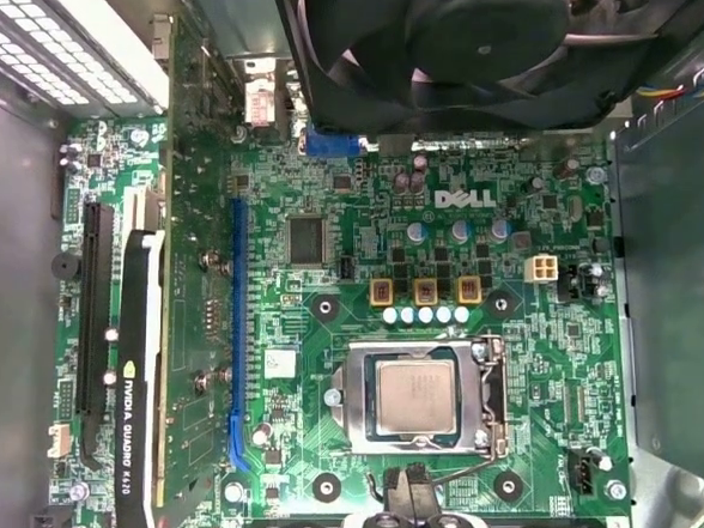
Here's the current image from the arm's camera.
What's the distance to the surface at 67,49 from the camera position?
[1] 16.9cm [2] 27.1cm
1
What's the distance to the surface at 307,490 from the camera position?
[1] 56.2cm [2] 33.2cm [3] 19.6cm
3
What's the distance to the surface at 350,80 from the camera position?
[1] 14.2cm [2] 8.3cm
1
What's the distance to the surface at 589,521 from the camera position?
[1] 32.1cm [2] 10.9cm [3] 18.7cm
3
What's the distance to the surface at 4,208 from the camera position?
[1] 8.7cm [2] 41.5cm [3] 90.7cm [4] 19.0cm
4
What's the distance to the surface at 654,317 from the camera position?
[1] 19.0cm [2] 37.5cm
1
